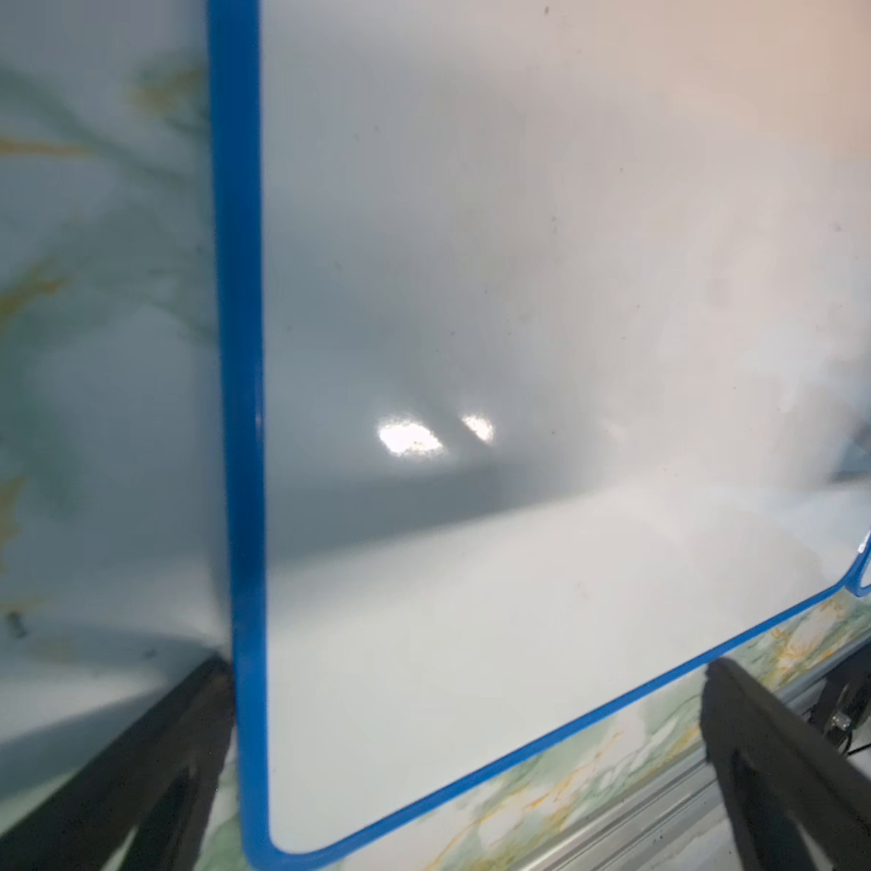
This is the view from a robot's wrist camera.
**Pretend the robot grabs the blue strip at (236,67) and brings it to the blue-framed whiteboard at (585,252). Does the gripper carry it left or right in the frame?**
right

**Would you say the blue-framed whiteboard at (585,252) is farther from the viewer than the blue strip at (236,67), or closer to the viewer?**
farther

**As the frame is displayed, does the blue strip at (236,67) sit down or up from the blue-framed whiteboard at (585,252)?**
up

